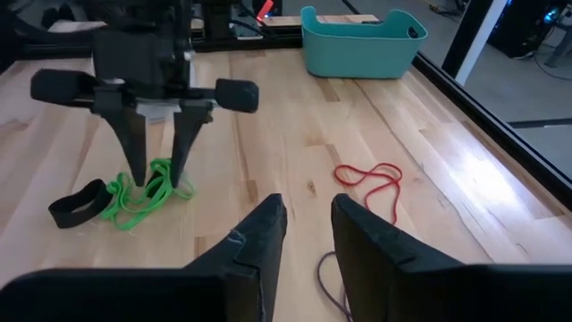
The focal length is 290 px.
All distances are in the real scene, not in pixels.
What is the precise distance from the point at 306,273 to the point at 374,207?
0.107m

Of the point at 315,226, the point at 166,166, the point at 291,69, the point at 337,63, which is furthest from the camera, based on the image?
the point at 291,69

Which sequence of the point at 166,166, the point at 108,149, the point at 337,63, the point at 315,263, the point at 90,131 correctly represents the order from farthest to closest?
the point at 337,63 > the point at 90,131 > the point at 108,149 > the point at 166,166 > the point at 315,263

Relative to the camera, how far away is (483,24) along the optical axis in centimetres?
147.9

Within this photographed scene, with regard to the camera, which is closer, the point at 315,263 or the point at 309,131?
the point at 315,263

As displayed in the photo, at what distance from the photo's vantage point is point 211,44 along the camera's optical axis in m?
0.561

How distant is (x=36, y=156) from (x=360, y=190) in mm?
384

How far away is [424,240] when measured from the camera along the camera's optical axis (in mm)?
284

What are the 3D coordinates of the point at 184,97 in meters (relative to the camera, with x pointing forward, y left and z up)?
(0.263, 0.090, 0.055)

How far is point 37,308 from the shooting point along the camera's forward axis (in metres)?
0.034

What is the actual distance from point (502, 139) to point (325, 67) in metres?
0.278

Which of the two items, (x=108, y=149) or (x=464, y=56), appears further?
(x=464, y=56)

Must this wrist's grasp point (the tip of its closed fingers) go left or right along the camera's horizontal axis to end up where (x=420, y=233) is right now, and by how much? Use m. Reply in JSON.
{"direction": "right", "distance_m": 0.126}

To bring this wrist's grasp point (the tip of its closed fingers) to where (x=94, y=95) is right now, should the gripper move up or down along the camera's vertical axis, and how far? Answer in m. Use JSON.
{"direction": "up", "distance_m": 0.072}

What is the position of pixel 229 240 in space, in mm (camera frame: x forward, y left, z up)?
(69, 13, -20)

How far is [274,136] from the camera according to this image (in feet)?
1.276

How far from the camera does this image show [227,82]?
25.5 centimetres

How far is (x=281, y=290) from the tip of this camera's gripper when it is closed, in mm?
165

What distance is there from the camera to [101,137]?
0.374m

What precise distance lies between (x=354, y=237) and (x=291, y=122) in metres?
0.338

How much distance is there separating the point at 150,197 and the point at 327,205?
18.5 centimetres

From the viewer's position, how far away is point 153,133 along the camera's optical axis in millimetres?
383

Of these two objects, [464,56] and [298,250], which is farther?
[464,56]

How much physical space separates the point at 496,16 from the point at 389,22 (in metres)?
1.377

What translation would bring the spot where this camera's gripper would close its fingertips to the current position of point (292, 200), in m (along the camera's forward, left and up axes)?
(0.204, 0.002, -0.027)

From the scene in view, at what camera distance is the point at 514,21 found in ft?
8.177

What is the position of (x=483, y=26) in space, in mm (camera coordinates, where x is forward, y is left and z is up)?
(1491, -1033, 681)
